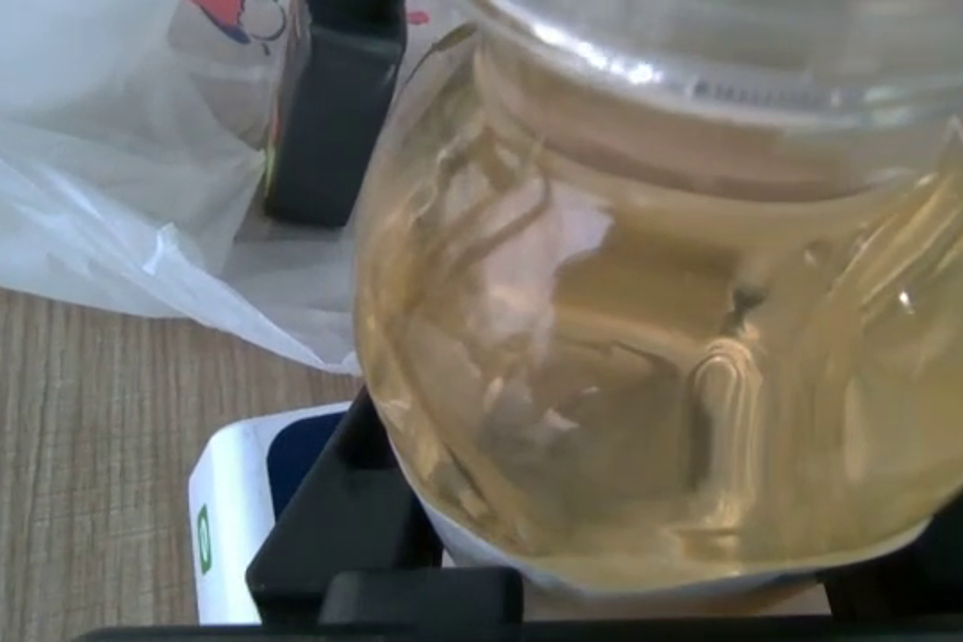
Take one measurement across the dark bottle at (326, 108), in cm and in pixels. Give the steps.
Actual span ≈ 3.8 cm
Edge pixels: (277, 100), (384, 118)
Span in pixels = √((384 − 277)² + (118 − 100)²) = 109 px
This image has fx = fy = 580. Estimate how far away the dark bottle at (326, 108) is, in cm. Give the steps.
Distance = focal length × actual span / span in pixels = 580 × 3.8 / 109 = 20.2 cm
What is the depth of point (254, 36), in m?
0.282
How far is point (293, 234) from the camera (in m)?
0.246
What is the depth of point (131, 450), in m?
0.180
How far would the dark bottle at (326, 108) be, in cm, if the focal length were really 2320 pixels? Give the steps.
Distance = focal length × actual span / span in pixels = 2320 × 3.8 / 109 = 80.9 cm
